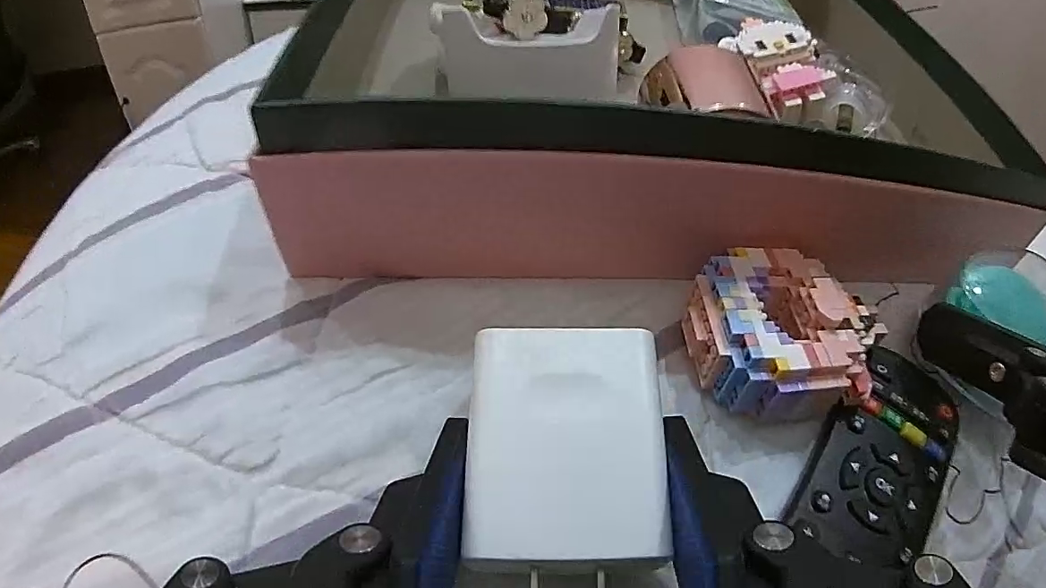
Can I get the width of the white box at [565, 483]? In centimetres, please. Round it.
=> 4
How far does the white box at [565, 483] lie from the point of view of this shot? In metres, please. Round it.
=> 0.10
